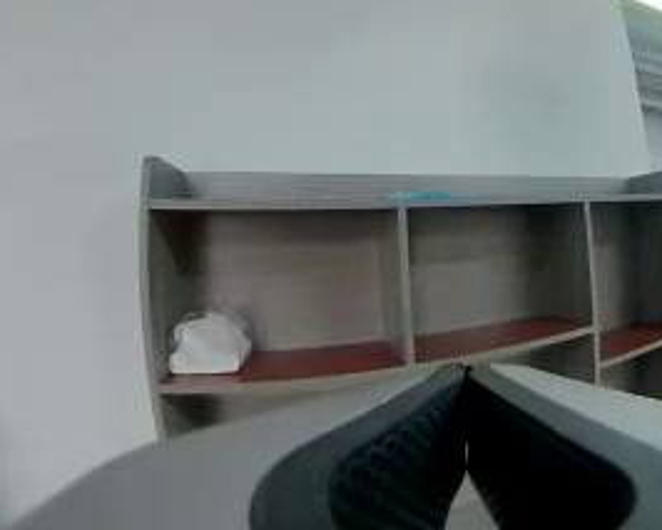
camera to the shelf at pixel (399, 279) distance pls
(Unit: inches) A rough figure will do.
19 in
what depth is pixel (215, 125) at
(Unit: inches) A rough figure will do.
22 in
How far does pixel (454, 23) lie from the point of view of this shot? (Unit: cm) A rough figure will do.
58 cm
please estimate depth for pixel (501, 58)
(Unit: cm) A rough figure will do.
59 cm
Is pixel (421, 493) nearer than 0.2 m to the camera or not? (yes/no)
yes
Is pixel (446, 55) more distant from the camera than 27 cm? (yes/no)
yes
